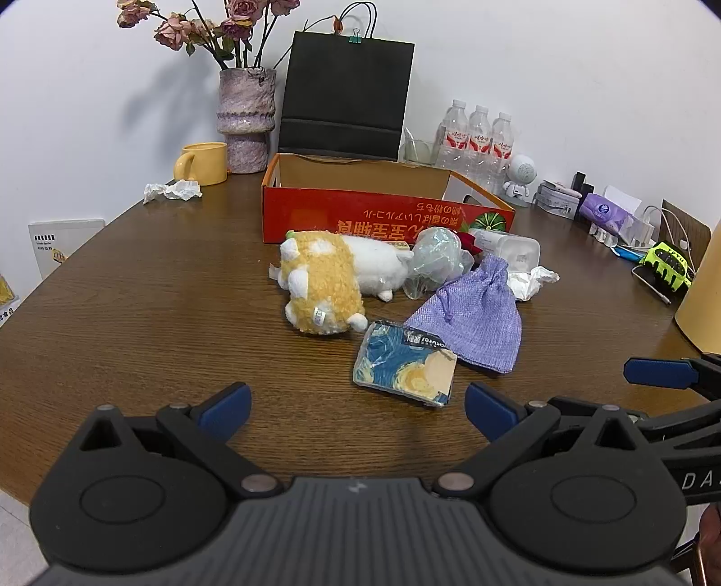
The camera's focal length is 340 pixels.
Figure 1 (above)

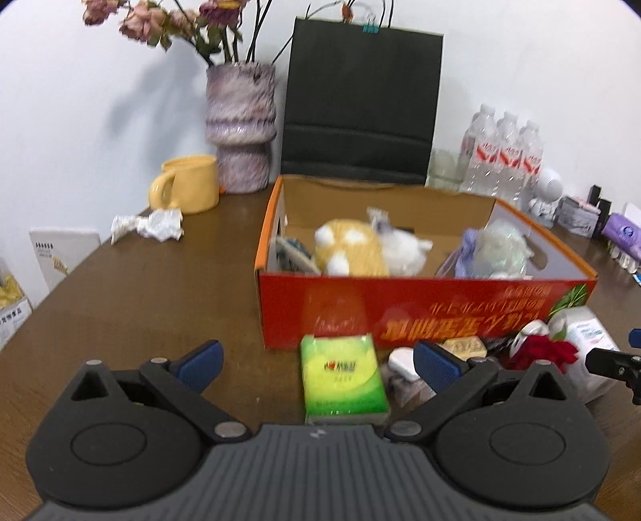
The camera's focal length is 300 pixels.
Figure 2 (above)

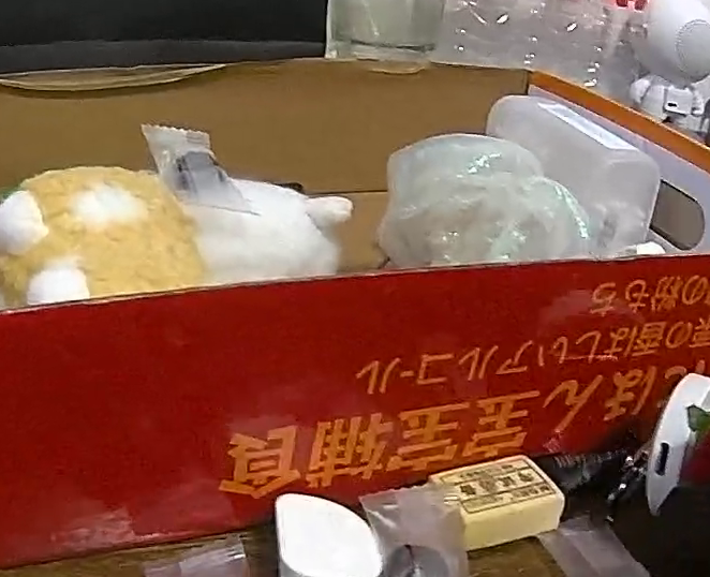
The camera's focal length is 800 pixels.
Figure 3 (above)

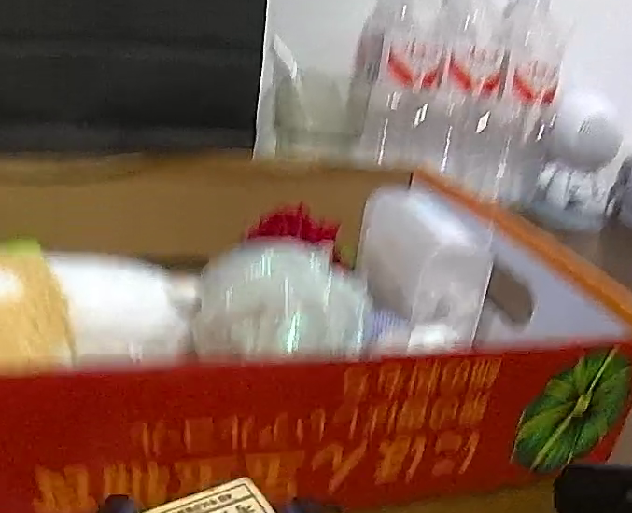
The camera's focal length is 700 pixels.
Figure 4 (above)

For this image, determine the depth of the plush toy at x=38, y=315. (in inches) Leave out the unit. 9.4
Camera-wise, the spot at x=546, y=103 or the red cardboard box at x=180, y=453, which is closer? red cardboard box at x=180, y=453
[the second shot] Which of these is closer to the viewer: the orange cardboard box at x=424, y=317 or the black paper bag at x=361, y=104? orange cardboard box
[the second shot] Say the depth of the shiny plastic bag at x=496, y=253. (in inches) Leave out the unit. 9.5
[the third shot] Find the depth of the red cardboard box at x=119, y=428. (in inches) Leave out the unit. 6.2
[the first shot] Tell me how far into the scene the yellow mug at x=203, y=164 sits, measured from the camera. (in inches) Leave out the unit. 21.7
